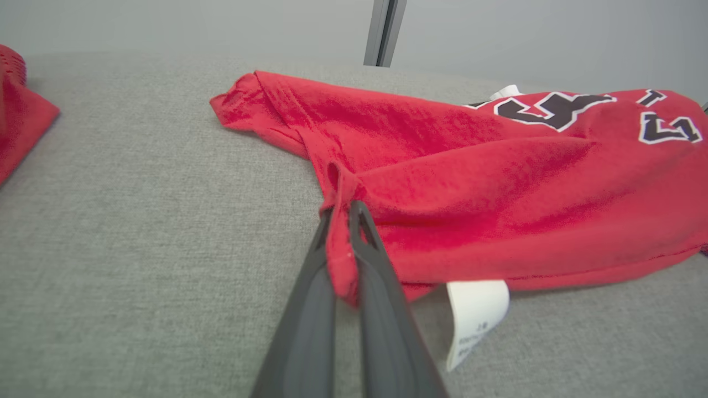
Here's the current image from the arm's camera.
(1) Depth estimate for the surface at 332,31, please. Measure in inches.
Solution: 21.8 in.
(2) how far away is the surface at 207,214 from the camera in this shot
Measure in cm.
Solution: 14.0 cm.
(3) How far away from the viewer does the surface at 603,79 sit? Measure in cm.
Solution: 66.8 cm.
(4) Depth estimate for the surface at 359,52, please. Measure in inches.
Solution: 23.2 in.
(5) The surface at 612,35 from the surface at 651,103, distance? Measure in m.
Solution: 0.632 m.
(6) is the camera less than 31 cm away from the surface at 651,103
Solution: Yes.
